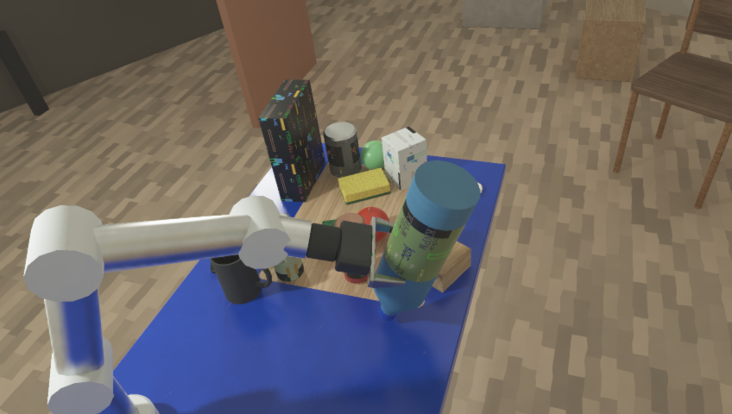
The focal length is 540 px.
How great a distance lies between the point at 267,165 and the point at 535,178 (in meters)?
1.398

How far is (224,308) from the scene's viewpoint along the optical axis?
0.971 m

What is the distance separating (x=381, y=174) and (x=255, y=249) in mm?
502

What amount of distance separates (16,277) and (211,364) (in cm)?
206.1

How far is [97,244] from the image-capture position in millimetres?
584

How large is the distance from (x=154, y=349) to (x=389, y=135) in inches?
24.30

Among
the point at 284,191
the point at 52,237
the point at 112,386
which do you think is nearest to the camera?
the point at 52,237

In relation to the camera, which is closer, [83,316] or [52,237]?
[52,237]

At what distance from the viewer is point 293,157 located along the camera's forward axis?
1.098 metres

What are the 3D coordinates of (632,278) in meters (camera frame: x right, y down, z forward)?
(1.027, 0.275, 2.066)

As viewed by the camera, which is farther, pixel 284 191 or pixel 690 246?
pixel 690 246

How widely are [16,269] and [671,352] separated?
9.007 feet

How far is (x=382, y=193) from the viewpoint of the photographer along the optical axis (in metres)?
1.162

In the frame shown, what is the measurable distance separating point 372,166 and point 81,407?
73.4 centimetres

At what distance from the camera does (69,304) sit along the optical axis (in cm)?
59.4

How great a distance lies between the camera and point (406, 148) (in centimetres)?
110.9

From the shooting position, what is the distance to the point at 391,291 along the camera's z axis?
79.4 centimetres

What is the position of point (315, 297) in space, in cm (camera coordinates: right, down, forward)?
(-9.1, 16.4, 96.7)

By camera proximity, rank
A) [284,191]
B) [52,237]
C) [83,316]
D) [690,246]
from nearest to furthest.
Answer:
[52,237] → [83,316] → [284,191] → [690,246]

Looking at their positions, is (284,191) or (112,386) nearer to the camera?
(112,386)

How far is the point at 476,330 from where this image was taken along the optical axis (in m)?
1.961

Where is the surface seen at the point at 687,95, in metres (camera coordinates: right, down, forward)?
(1.295, -0.450, 2.157)

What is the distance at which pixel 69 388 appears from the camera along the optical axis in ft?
2.138
